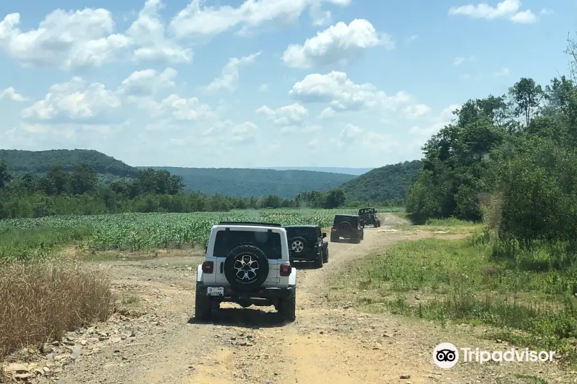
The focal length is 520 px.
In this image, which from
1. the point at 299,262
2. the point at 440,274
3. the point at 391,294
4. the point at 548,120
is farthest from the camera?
the point at 548,120

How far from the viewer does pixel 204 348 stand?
26.2 feet

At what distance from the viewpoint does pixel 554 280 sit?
1477 centimetres

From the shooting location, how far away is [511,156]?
29078mm

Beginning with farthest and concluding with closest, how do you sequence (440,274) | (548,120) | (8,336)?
1. (548,120)
2. (440,274)
3. (8,336)

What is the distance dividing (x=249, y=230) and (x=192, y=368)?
391 centimetres

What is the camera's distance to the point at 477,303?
37.8 feet

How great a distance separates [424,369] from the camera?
714cm

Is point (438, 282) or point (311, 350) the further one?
point (438, 282)

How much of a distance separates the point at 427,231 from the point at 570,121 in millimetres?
18673

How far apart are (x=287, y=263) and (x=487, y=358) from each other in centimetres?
409

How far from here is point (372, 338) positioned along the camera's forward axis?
29.1ft

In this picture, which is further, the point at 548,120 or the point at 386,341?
the point at 548,120

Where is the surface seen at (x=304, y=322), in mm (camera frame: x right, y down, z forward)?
(313, 2610, 10375)

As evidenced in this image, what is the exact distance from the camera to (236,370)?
22.7 ft

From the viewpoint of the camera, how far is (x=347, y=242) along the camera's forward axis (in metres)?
34.5

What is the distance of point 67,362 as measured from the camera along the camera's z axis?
7.51 metres

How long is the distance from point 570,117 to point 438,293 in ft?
76.6

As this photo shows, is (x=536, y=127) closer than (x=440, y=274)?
No

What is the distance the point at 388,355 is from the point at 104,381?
13.1 feet

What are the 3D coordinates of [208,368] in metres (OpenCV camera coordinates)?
(-1.06, 2.34, 6.89)

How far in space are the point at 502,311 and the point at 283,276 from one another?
4534mm

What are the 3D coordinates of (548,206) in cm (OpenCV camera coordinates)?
(976, 54, 1958)
